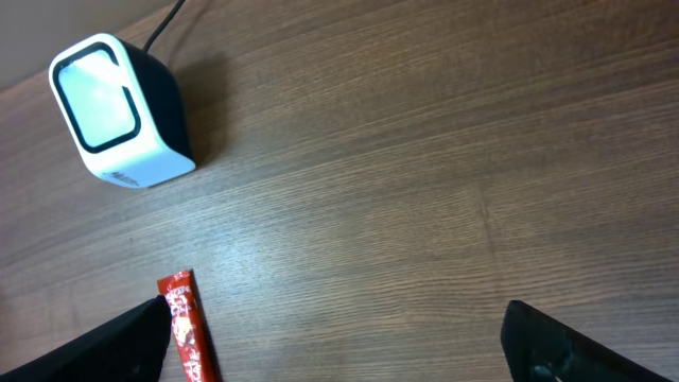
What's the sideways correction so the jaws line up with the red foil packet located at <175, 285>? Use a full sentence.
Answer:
The left/right displacement of the red foil packet located at <175, 285> relative to the tool tip is 160 mm to the left.
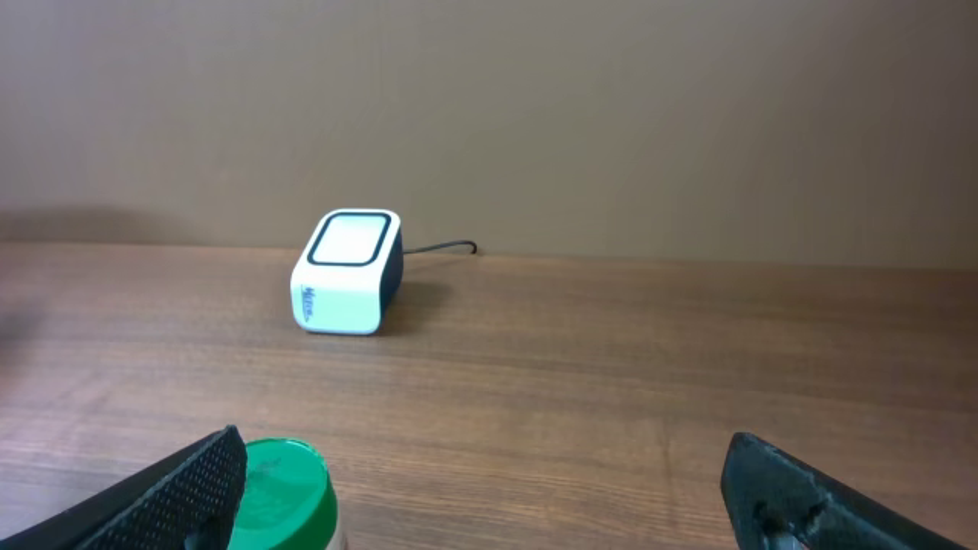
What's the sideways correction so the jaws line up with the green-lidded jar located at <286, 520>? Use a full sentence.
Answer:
The left/right displacement of the green-lidded jar located at <286, 520> relative to the tool tip is 82 mm to the left.
